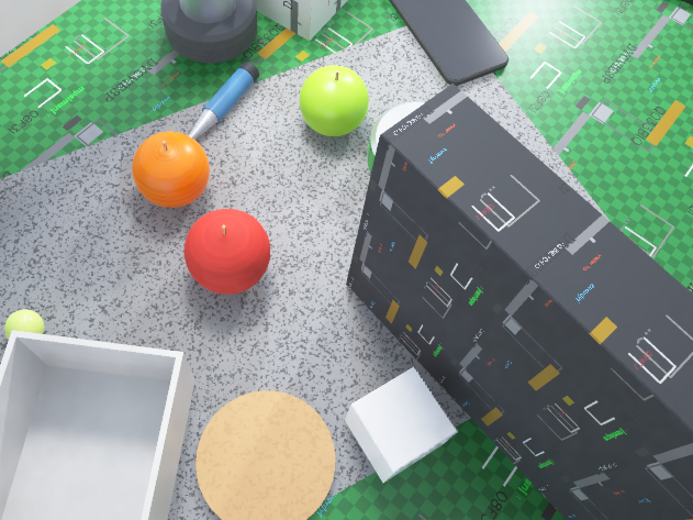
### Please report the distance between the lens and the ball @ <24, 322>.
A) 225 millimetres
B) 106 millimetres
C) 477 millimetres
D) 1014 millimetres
C

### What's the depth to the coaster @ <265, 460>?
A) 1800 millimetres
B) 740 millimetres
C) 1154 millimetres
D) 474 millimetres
D

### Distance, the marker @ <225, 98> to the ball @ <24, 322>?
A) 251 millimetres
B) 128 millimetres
A

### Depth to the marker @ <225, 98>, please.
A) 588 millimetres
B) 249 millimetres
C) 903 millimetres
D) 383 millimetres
A

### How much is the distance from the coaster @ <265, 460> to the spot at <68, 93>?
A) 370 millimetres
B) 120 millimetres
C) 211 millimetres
A

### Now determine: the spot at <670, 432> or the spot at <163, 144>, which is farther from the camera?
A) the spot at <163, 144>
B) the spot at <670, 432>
A

